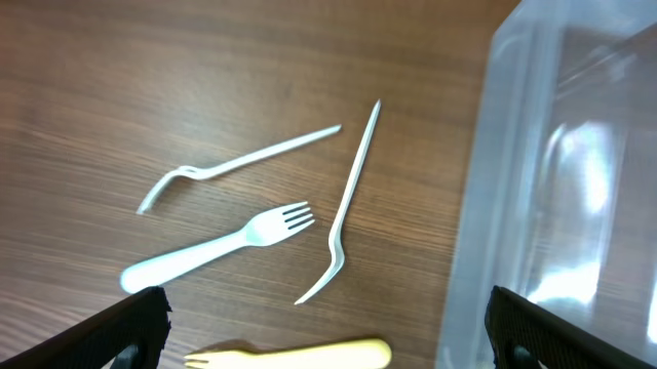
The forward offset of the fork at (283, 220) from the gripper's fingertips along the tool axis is 15.3 cm.
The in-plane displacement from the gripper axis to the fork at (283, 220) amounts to 3.6 cm left and 6.8 cm down.
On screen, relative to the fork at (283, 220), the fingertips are lower.
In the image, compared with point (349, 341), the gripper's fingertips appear higher.
